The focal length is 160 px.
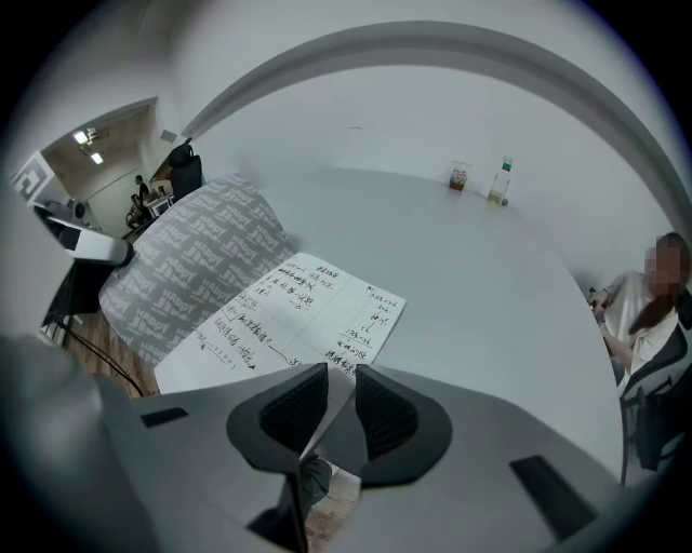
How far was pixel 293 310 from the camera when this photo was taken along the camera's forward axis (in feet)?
0.49

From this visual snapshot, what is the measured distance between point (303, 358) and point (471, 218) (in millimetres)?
457

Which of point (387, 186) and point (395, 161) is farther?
point (395, 161)

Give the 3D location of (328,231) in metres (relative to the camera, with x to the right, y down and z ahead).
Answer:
(-0.025, -0.086, 0.256)

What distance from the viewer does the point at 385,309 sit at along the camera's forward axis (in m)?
0.15

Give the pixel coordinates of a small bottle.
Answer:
(501, 184)

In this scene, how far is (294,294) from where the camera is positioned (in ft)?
0.53

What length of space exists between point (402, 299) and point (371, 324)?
44 millimetres

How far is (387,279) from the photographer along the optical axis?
17.9 cm

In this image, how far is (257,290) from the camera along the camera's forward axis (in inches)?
6.57

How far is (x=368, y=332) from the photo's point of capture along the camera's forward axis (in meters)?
0.13

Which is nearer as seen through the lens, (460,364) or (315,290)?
(460,364)

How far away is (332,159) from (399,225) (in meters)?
0.87

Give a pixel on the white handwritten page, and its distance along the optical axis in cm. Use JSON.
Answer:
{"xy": [297, 308], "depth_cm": 15.1}

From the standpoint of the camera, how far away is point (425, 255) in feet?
0.69

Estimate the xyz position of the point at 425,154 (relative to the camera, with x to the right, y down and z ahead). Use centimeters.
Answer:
(39.0, -62.2, 61.6)

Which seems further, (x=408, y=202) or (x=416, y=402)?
(x=408, y=202)

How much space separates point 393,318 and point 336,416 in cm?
9.1

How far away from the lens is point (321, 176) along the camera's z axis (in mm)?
636
